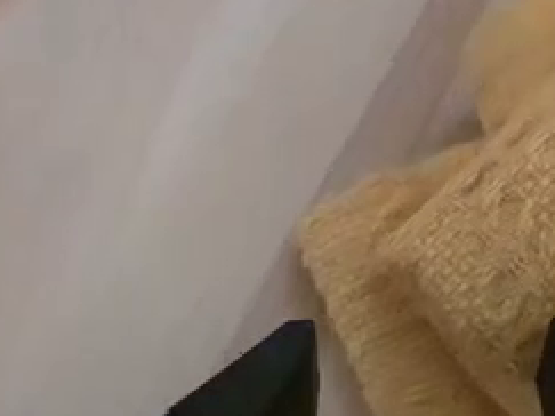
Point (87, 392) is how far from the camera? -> Roughly 129 mm.
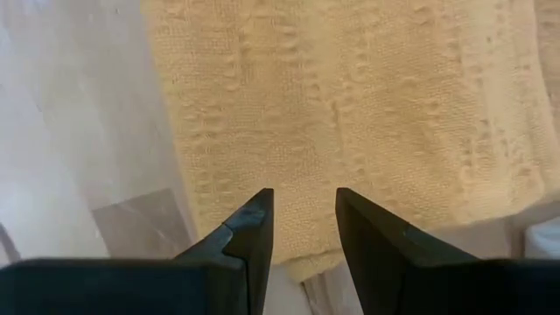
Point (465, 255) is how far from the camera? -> Roughly 60 mm.
